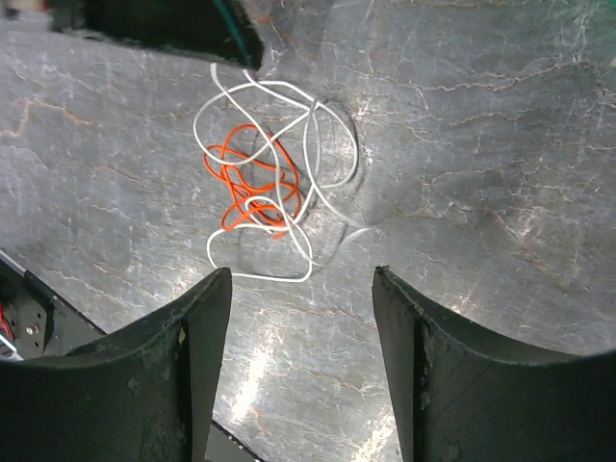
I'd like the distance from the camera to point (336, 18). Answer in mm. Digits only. 192
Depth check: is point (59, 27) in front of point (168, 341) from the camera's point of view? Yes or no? No.
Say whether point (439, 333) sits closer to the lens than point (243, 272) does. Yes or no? Yes.
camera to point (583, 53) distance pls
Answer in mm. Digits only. 154
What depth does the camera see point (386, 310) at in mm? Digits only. 126
